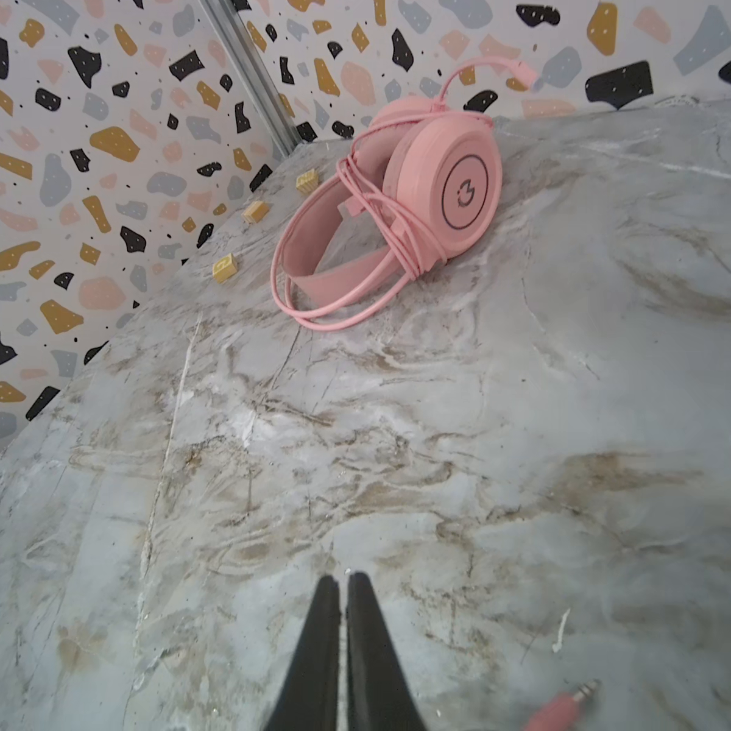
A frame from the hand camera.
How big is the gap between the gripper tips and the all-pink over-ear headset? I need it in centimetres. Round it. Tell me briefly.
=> About 28 centimeters straight-line.
